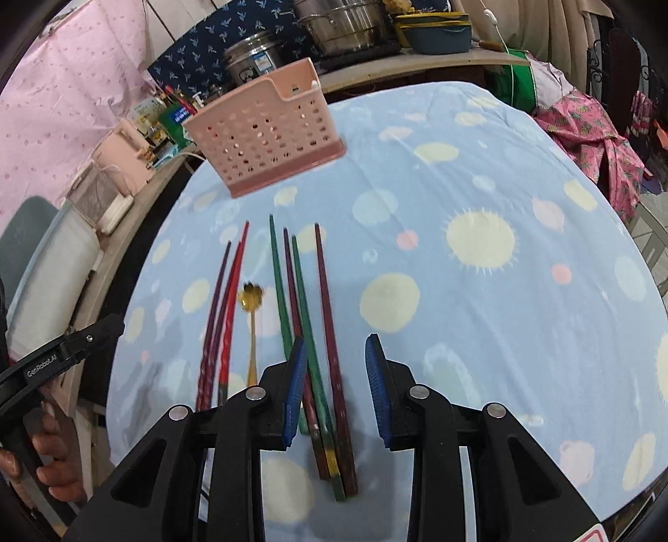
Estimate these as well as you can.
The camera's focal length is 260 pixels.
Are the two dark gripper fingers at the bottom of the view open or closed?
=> The two gripper fingers are open, with a gap between them.
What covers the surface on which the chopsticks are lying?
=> The chopsticks are lying on a light blue cloth patterned with pale spots.
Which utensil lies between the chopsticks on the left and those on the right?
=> A gold-coloured spoon lies between the two groups of chopsticks.
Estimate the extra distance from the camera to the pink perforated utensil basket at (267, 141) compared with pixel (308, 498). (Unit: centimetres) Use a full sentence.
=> The pink perforated utensil basket at (267, 141) sits deeper in the scene than pixel (308, 498), by 17 cm.
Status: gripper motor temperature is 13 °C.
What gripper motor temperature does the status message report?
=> The status message reports a gripper motor temperature of 13 °C.
